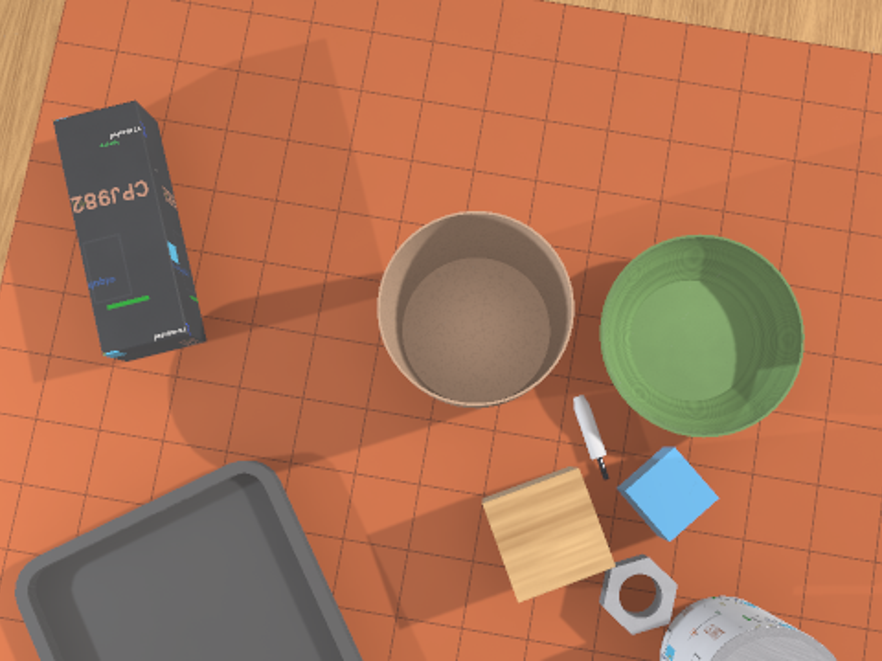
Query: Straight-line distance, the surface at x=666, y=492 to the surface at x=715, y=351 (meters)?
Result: Approx. 0.096 metres.
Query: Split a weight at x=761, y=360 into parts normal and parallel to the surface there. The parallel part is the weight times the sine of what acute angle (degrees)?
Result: Approx. 47°.
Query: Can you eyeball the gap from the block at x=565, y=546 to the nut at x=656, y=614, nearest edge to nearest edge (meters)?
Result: Approx. 0.006 metres.
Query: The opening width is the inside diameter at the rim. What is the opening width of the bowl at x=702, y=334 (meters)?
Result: Approx. 0.114 metres.
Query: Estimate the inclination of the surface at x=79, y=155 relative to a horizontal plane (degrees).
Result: Approx. 0°.
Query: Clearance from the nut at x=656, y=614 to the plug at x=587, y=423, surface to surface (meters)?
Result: Approx. 0.048 metres.
